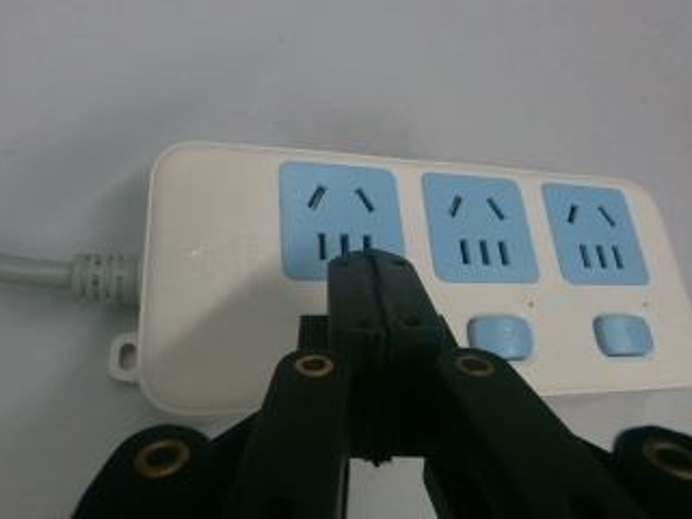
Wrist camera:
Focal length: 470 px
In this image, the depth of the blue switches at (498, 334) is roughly thirteen centimetres.
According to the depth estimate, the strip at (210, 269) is eleven centimetres from the camera.
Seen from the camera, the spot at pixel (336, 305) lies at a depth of eight centimetres.
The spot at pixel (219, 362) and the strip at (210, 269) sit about two centimetres from each other.
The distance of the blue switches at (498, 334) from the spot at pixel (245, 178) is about eight centimetres.
